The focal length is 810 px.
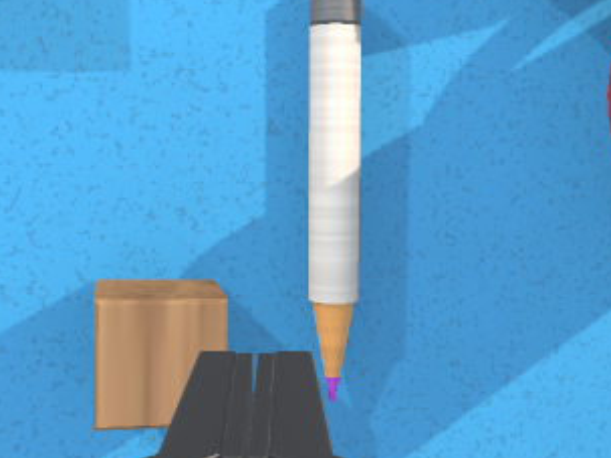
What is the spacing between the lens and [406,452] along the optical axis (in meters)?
0.22

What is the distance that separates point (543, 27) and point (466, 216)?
55 mm

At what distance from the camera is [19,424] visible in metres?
0.20

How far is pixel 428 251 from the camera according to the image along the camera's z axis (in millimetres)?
219

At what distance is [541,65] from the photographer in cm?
22.1

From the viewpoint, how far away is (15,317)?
0.645 ft

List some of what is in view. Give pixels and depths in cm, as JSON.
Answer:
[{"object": "cube", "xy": [150, 346], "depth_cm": 17.6}, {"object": "marker", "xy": [333, 166], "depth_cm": 19.8}]

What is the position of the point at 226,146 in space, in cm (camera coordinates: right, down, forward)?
(-2.0, -2.1, 20.4)

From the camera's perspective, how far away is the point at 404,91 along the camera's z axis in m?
0.21

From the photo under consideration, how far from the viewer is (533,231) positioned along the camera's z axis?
226 millimetres

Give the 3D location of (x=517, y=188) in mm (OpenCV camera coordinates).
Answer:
(58, -11, 224)

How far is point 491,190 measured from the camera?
0.22 m
